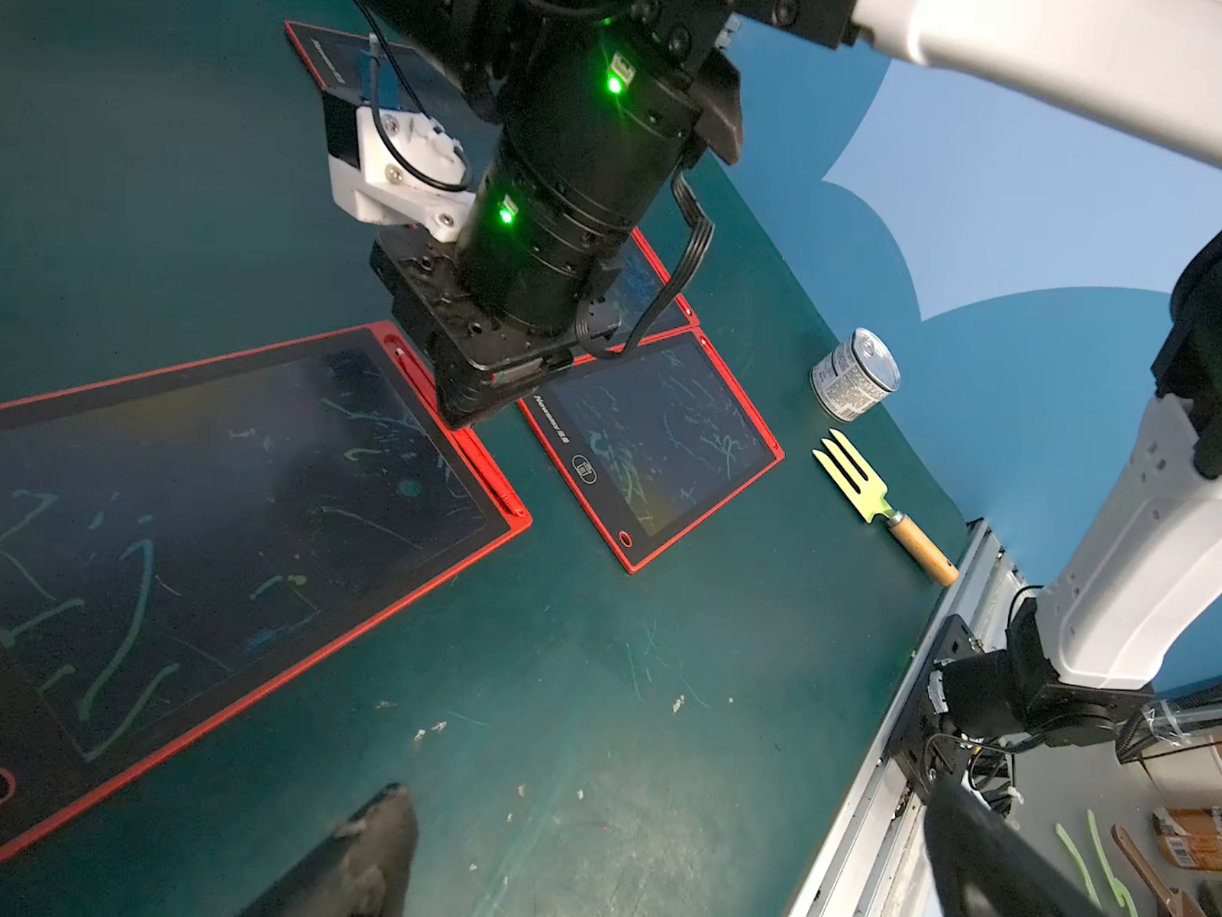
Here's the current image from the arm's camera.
Question: Width of the can at (856,374) please. Tell me briefly.
Answer: 8.9 centimetres, roughly.

Question: depth from camera for the wooden handle at (917,542)
Tell me briefly.
Answer: About 51.2 centimetres from the camera.

Question: How much distance lies between the tablet at (652,431) and the can at (856,374), point to point? Tell me briefly.
Answer: roughly 24.9 centimetres

